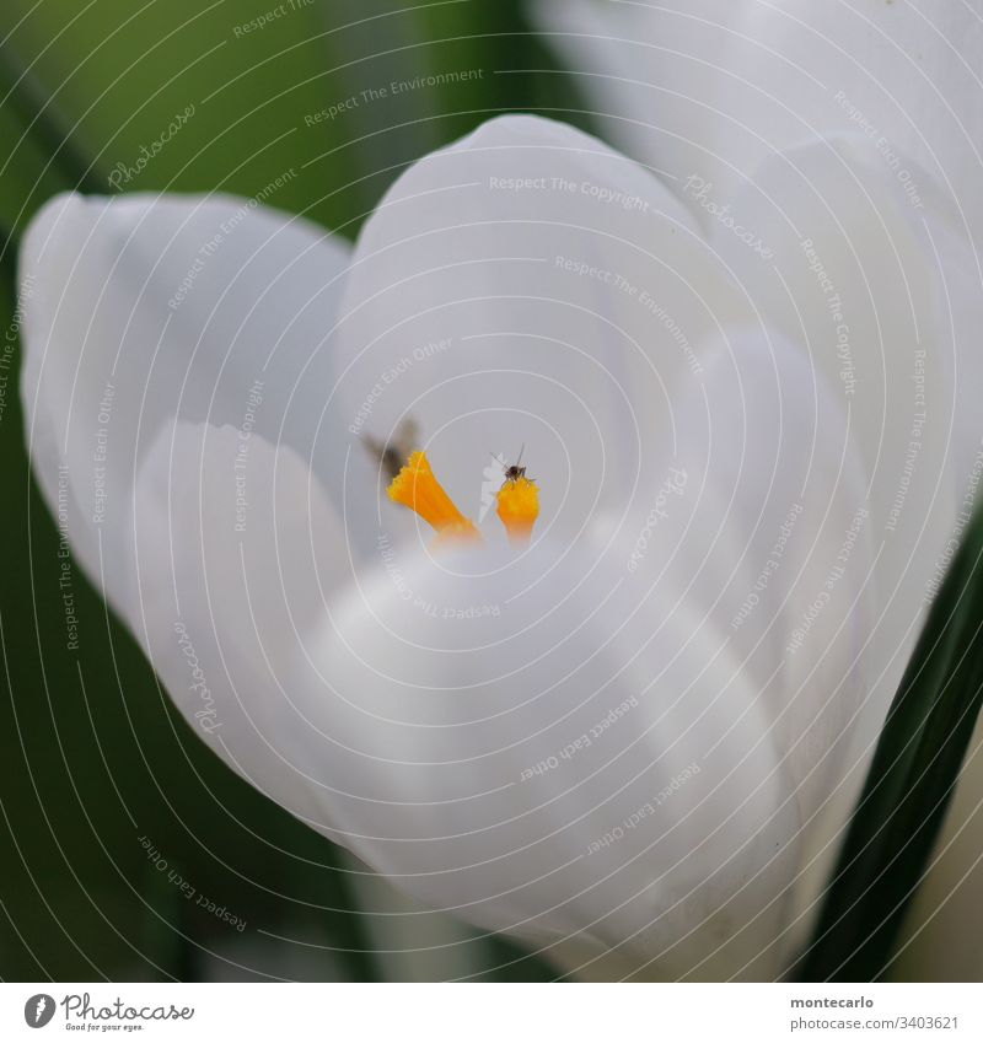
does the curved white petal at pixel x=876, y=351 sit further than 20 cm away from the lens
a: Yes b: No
b
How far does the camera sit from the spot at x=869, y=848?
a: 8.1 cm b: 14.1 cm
a
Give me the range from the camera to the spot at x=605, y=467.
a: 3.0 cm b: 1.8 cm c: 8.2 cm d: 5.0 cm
c
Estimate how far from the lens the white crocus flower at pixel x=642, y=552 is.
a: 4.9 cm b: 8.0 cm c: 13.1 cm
b
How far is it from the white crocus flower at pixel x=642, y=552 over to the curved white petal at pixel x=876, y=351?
1.5 cm
